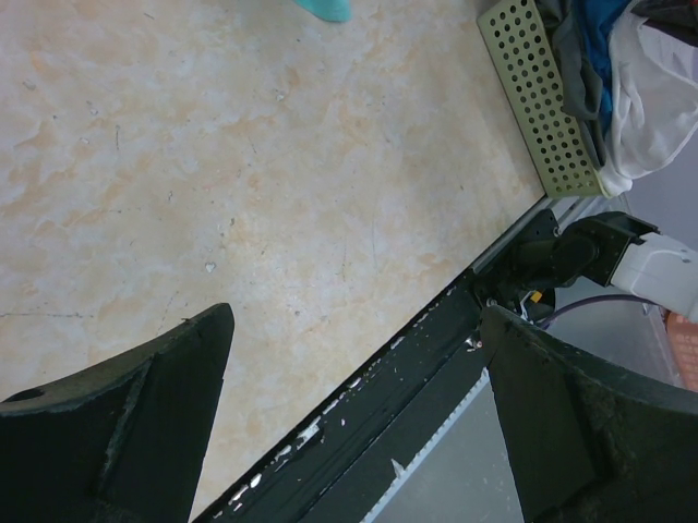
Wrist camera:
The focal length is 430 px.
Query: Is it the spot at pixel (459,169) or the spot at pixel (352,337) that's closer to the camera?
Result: The spot at pixel (352,337).
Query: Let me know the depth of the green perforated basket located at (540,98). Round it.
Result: Around 21 inches.
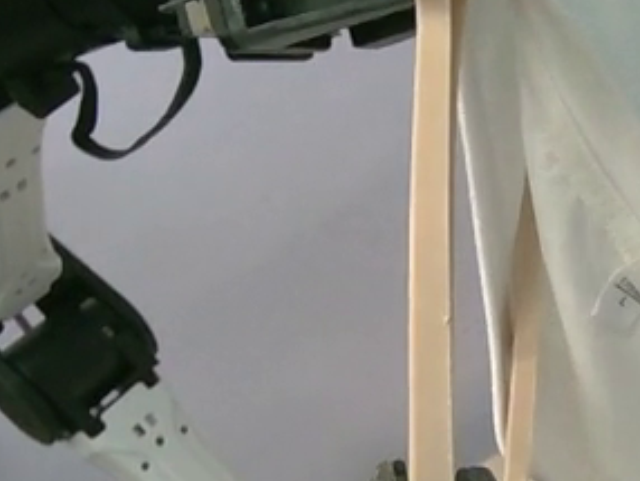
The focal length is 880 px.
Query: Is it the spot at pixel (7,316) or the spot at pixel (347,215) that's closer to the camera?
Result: The spot at pixel (7,316).
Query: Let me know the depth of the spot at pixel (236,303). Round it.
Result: Around 34 inches.
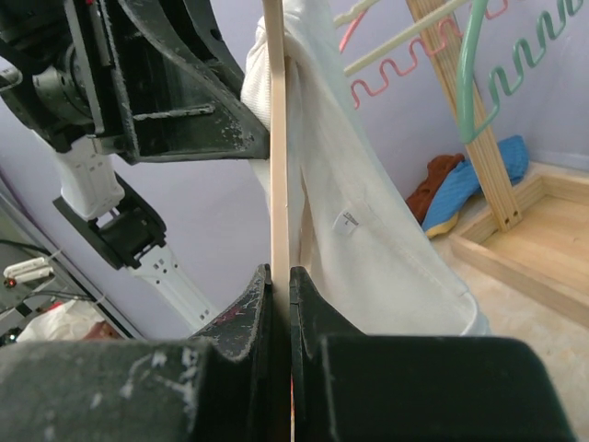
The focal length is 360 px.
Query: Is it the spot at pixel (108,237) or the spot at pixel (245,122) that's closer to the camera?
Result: The spot at pixel (245,122).
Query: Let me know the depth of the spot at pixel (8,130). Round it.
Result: Around 26 inches.
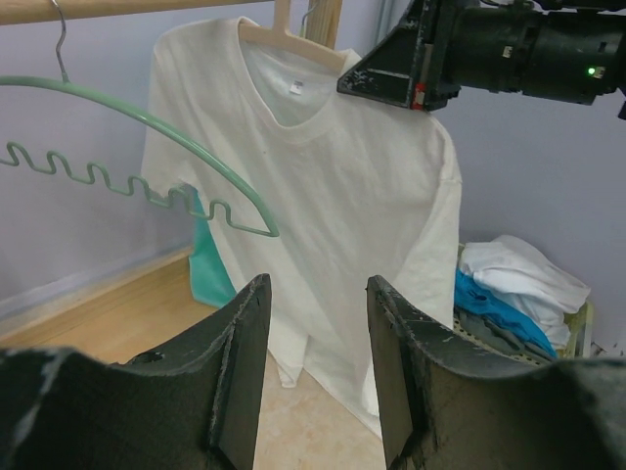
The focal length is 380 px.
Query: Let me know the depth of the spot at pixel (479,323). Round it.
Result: Around 27 inches.
